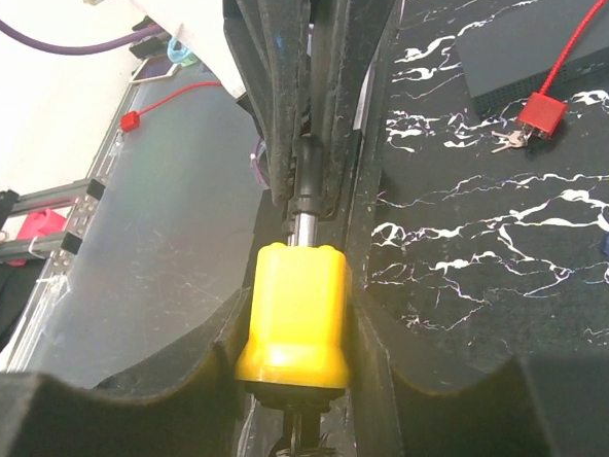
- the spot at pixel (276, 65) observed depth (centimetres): 12.7
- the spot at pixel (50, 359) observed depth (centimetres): 64.5
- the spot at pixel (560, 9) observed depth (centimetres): 44.8
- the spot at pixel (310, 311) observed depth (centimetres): 10.6
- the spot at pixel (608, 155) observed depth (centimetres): 37.7
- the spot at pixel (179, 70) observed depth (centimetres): 88.4
